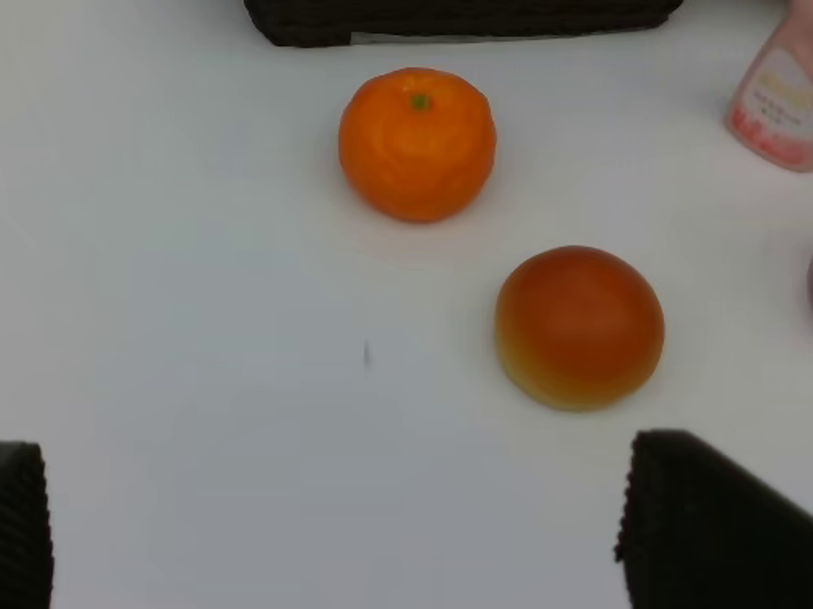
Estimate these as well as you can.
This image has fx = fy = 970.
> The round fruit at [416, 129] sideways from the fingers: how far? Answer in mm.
right 44
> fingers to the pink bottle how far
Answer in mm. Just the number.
386
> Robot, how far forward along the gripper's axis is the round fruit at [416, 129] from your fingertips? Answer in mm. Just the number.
297
